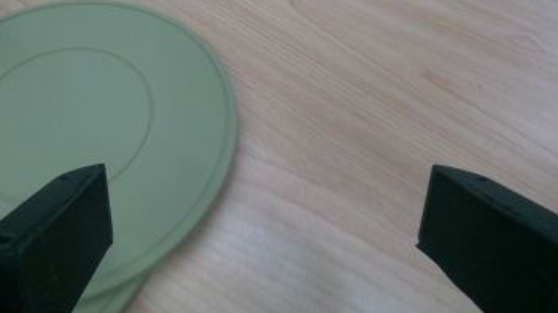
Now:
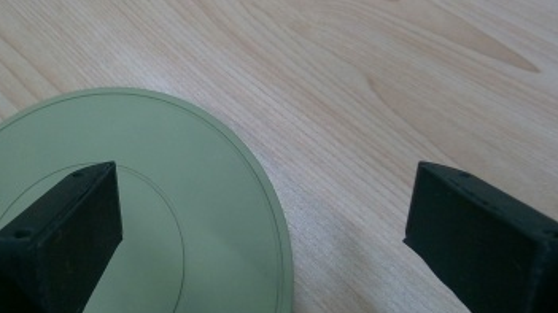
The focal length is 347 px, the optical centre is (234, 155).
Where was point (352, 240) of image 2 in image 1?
[281, 101]
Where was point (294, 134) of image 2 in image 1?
[235, 36]
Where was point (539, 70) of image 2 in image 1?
out of view
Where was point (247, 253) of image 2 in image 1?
[201, 101]
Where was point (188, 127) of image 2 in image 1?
[150, 24]
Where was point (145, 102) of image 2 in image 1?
[114, 8]
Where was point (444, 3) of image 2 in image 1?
out of view
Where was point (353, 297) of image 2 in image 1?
[284, 138]
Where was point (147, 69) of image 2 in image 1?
out of view
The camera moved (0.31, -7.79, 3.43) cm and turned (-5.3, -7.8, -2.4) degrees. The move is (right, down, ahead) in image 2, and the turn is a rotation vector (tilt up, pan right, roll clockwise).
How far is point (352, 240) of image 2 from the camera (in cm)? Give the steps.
Match in image 1: (281, 101)
Lens distortion: small
With the camera's turn undone = (281, 101) rotated by (5.3, 7.8, 2.4) degrees = (335, 69)
Disparity in y = 69 - 240 = -171 px
Pixels from centre = 69 - 155 = -86 px
Depth = (focal length × move down - pixels from centre × move ahead) / disparity = (347 × (-7.79) - (-86) × 3.43) / (-171) = (-2703.13 - (-294.98)) / (-171) = -2408.15 / (-171) = 14.1 cm
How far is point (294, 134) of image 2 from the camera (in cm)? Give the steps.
Match in image 1: (235, 36)
Lens distortion: small
With the camera's turn undone = (235, 36) rotated by (5.3, 7.8, 2.4) degrees = (289, -2)
Disparity in y = -2 - 134 = -136 px
Pixels from centre = -2 - 155 = -157 px
Depth = (focal length × move down - pixels from centre × move ahead) / disparity = (347 × (-7.79) - (-157) × 3.43) / (-136) = (-2703.13 - (-538.51)) / (-136) = -2164.62 / (-136) = 15.9 cm
